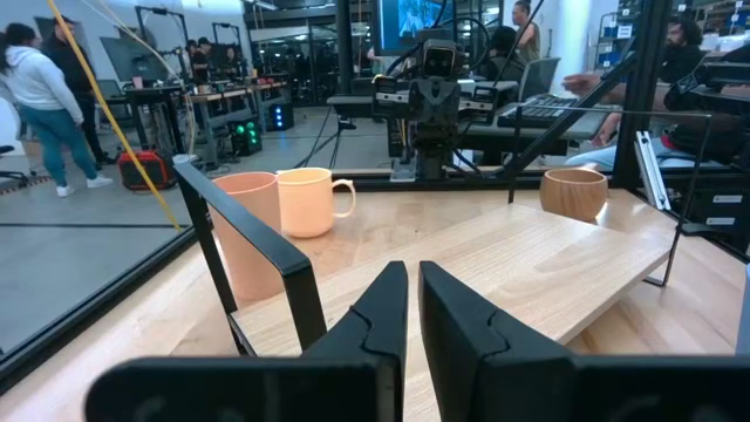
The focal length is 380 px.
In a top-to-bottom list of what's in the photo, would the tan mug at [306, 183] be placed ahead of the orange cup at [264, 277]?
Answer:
yes
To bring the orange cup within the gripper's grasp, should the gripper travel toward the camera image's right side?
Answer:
no
